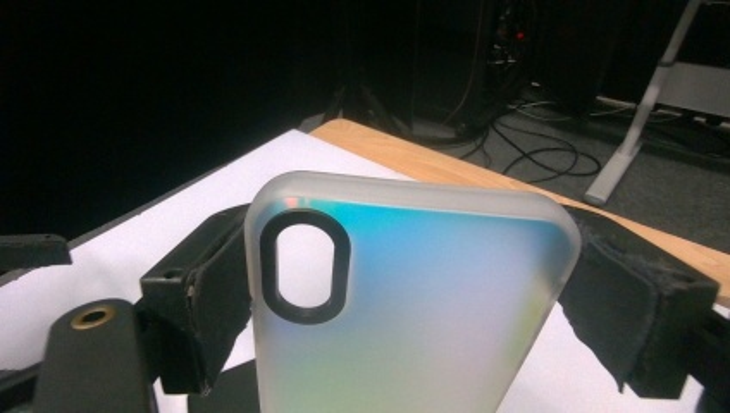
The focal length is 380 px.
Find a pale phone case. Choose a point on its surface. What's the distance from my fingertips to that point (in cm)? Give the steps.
Where the fingertips would meet: at (393, 227), depth: about 11.2 cm
Pale phone case: at (455, 257), depth: about 7.5 cm
Ahead = object depth - fingertip depth = 7.5 - 11.2 = -3.7 cm
Right of the fingertips: about 0.9 cm
Down from the fingertips: about 0.4 cm
Straight-line distance = sqrt(ahead^2 + right^2 + down^2) = sqrt((-3.7)^2 + 0.9^2 + 0.4^2) = 3.8 cm
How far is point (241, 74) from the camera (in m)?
1.208
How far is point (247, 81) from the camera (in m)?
1.236
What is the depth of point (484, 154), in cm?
163.4
